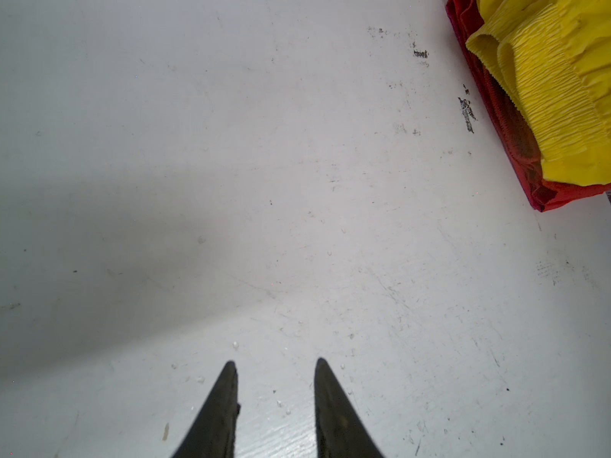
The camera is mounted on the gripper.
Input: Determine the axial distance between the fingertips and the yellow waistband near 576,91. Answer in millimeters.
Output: Approximately 231 mm.
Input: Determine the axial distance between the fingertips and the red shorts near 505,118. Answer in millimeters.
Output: Approximately 286 mm.
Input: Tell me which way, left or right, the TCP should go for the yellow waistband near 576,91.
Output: The answer is right.
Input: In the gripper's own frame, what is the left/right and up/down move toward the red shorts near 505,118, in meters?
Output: The gripper should go 0.300 m right and 0.052 m up.
